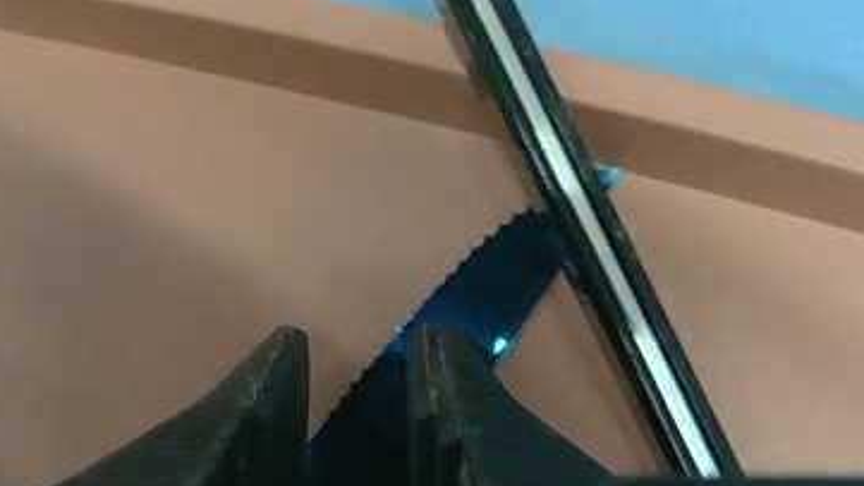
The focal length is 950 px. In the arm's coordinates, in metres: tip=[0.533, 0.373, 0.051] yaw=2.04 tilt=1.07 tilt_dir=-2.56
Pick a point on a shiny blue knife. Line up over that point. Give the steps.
Shiny blue knife: at (355, 484)
Spot straight below the gripper: (370, 346)
Offset right in the picture ~ -0.002 m
Offset up in the picture ~ -0.022 m
Picture right, in the arm's axes = (cos(yaw), sin(yaw)) = (cos(2.04), sin(2.04)) = (-0.452, 0.892)
Picture up, in the arm's axes = (-sin(yaw), cos(yaw)) = (-0.892, -0.452)
Move = offset right * picture right + offset up * picture up = -0.002 * (-0.452, 0.892) + (-0.022) * (-0.892, -0.452) = (0.021, 0.008) m
Goal = tip + move = (0.533, 0.373) + (0.021, 0.008) = (0.554, 0.381) m
Length of the move = sqrt(0.021**2 + 0.008**2) = 0.022 m
Lined up already (within 0.02 m)? 0.022 >= 0.02, so no
